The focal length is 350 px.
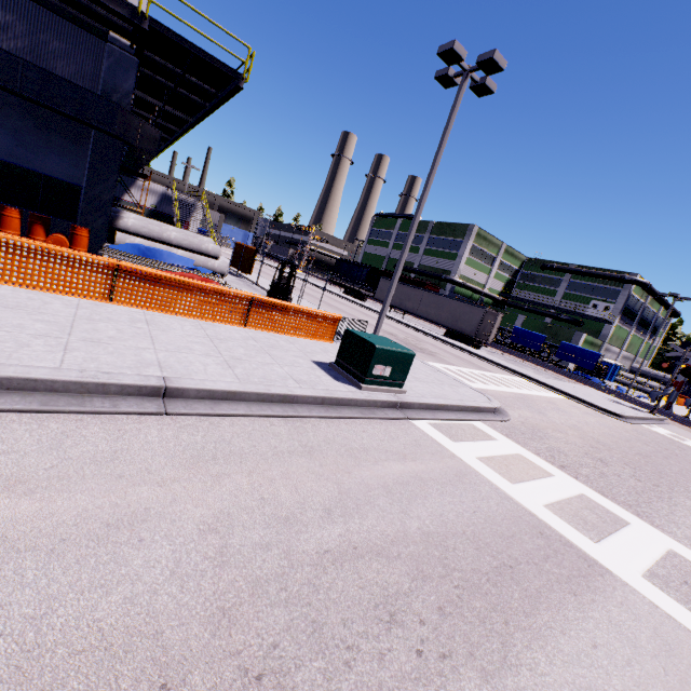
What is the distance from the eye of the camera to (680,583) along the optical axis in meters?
4.98

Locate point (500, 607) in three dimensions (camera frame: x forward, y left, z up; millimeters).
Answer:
(3482, -1562, -2639)

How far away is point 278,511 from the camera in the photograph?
148 inches

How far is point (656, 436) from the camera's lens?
1702cm

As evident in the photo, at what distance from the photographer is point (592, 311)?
5072 centimetres

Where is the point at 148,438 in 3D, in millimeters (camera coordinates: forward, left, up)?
(4242, 2419, -1147)

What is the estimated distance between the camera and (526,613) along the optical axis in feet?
11.5

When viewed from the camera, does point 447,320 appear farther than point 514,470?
Yes

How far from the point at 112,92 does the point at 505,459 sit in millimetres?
17630

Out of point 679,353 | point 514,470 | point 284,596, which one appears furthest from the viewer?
point 679,353

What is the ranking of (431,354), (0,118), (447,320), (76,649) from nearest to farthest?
(76,649)
(0,118)
(431,354)
(447,320)

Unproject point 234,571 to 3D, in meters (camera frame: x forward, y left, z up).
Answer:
(2.92, 0.94, -1.91)

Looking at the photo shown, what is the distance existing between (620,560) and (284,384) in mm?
5955

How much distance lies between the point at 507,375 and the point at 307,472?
1969 cm

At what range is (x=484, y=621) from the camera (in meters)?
3.26

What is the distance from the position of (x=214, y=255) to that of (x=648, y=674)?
21618 millimetres

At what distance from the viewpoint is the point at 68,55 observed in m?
12.0

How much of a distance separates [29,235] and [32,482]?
1357cm

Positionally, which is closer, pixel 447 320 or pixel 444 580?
pixel 444 580

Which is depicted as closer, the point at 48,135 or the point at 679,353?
the point at 48,135

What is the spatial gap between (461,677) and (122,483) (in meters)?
3.44

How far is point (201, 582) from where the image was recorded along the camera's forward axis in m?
2.74

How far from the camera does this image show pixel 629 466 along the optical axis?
33.1ft
